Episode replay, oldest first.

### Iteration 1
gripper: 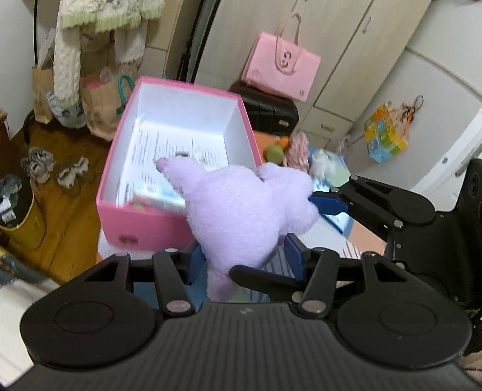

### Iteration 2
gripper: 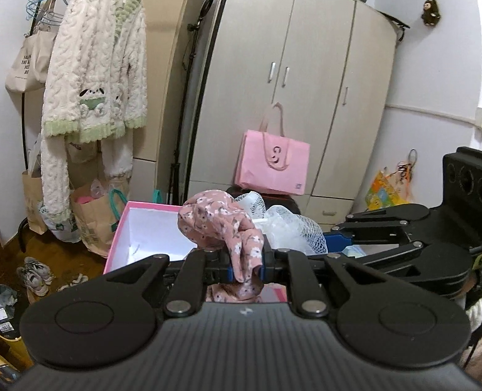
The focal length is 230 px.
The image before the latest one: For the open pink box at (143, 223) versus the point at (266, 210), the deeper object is the open pink box at (143, 223).
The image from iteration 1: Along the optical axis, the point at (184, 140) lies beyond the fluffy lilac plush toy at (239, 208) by 31.0cm.
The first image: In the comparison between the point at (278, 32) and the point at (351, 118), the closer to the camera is the point at (278, 32).
